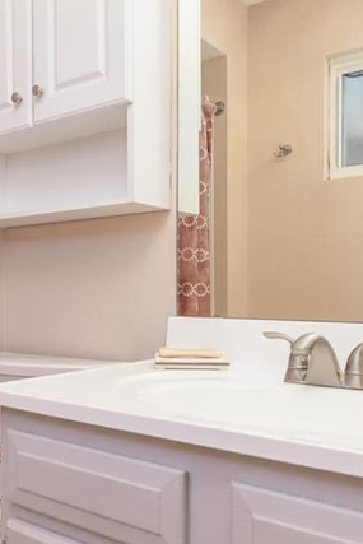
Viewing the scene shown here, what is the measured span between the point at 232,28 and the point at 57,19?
1.44 feet

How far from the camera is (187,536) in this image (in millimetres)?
751

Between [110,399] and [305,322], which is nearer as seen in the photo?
[110,399]

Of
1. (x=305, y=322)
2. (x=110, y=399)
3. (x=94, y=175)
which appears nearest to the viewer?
(x=110, y=399)

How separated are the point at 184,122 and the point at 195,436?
3.04 ft

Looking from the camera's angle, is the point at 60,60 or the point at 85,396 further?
the point at 60,60

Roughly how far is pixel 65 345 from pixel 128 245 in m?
0.37

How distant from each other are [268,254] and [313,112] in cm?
32

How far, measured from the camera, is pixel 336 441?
2.16 feet

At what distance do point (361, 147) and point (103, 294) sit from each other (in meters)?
0.75

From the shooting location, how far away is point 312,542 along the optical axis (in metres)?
0.65

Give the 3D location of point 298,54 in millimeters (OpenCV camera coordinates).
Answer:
(246, -472, 1293)

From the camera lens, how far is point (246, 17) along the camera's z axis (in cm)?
136

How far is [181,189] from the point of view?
1446 mm

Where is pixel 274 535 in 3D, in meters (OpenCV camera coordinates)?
(0.11, 0.31, 0.67)

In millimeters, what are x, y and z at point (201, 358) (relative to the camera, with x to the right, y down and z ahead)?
(39, 188, 1234)

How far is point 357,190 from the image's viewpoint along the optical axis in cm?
122

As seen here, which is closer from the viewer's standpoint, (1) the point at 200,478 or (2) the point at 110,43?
(1) the point at 200,478

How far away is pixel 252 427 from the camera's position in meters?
0.72

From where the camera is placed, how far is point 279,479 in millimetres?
683

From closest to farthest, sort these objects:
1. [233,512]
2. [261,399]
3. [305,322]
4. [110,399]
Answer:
[233,512] < [110,399] < [261,399] < [305,322]

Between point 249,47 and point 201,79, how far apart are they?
0.13 metres

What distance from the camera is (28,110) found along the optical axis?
148 centimetres
